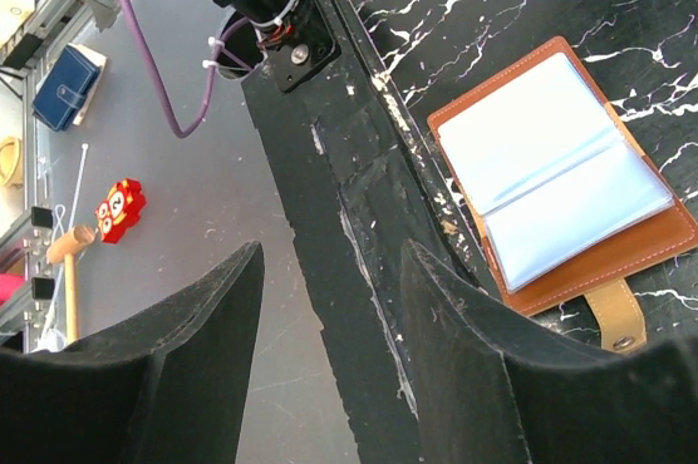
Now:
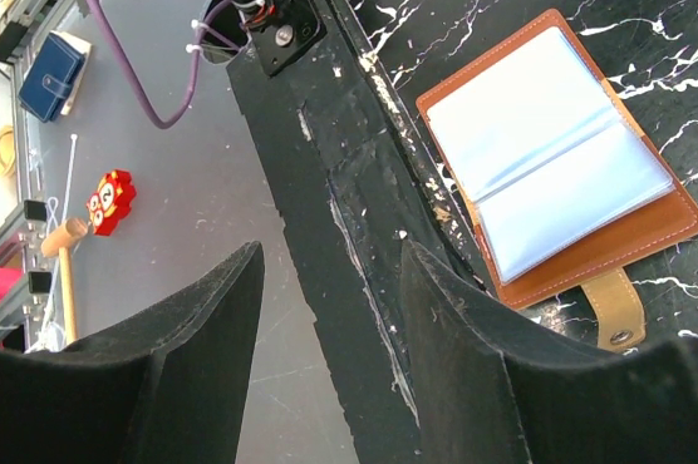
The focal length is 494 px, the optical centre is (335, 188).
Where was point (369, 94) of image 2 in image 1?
[381, 112]
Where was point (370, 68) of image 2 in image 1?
[383, 87]
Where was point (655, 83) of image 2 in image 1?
[655, 107]
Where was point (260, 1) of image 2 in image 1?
[278, 21]
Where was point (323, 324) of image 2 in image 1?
[330, 332]
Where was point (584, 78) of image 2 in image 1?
[588, 101]
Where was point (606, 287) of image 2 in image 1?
[609, 297]
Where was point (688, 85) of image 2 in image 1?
[686, 110]
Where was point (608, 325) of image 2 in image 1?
[610, 333]
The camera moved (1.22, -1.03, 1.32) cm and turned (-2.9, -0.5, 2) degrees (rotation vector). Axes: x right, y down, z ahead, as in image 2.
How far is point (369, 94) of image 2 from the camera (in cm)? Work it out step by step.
Same point in image 1: (381, 112)
Lens distortion: small
With the camera's turn undone = (381, 112) rotated by (2.9, 0.5, -2) degrees = (383, 84)
Shift in x = 383 - 369 = 14 px
Pixels from centre = 383 - 335 = 48 px
Depth = (focal length * move right - pixels from centre * move ahead) / shift = (494 * 1.22 - 48 * 1.32) / 14 = (602.68 - 63.36) / 14 = 539.32 / 14 = 38.5 cm
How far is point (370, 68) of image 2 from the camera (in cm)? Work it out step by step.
Same point in image 1: (383, 87)
Lens distortion: small
With the camera's turn undone = (383, 87) rotated by (2.9, 0.5, -2) degrees = (384, 59)
Shift in x = 384 - 370 = 14 px
Pixels from centre = 384 - 335 = 49 px
Depth = (focal length * move right - pixels from centre * move ahead) / shift = (494 * 1.22 - 49 * 1.32) / 14 = (602.68 - 64.68) / 14 = 538 / 14 = 38.4 cm
